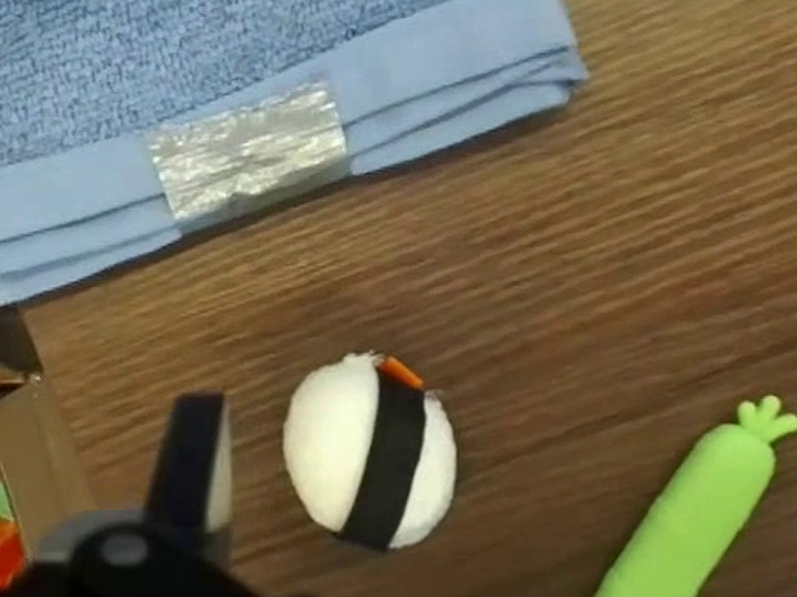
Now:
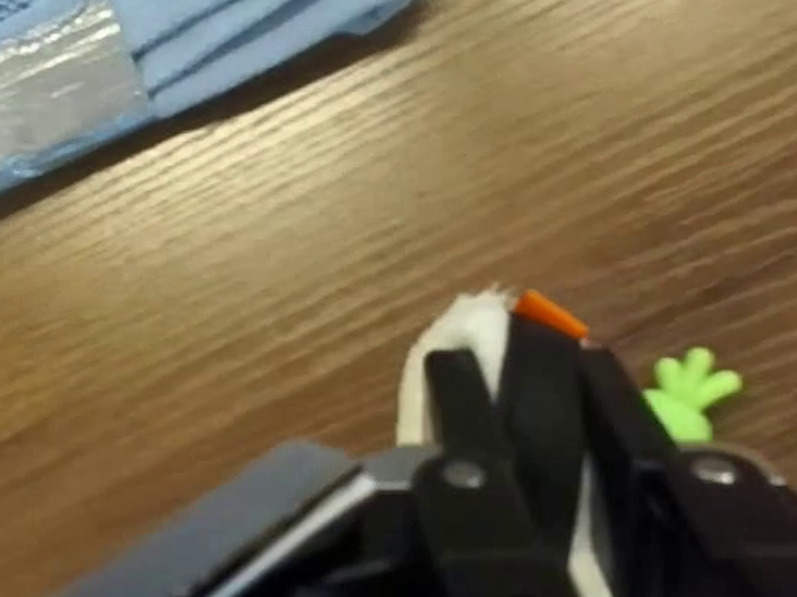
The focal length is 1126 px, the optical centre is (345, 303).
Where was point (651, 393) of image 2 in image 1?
[730, 427]
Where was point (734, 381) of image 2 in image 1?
[795, 421]
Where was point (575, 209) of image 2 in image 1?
[677, 274]
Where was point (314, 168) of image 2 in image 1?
[471, 222]
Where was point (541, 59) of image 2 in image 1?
[662, 151]
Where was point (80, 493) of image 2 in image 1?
[257, 471]
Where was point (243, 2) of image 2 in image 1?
[442, 95]
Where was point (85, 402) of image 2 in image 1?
[265, 398]
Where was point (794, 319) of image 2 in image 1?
out of view
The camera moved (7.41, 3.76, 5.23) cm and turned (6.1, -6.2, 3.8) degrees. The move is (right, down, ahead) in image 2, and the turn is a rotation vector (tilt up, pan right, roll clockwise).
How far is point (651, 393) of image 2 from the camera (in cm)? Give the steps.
Same point in image 1: (730, 427)
Lens distortion: small
With the camera's turn undone = (730, 427) rotated by (-6.1, 6.2, -3.8) degrees = (892, 527)
Parallax in x = 892 - 651 = 241 px
Pixels from centre = 892 - 345 = 547 px
Depth = (focal length * move right - pixels from centre * move ahead) / parallax = (1126 * 7.41 - 547 * 5.23) / 241 = (8343.66 - 2860.81) / 241 = 5482.85 / 241 = 22.8 cm
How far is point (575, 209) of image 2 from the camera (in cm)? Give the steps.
Same point in image 1: (677, 274)
Lens distortion: small
With the camera's turn undone = (677, 274) rotated by (-6.1, 6.2, -3.8) degrees = (816, 368)
Parallax in x = 816 - 575 = 241 px
Pixels from centre = 816 - 345 = 471 px
Depth = (focal length * move right - pixels from centre * move ahead) / parallax = (1126 * 7.41 - 471 * 5.23) / 241 = (8343.66 - 2463.33) / 241 = 5880.33 / 241 = 24.4 cm
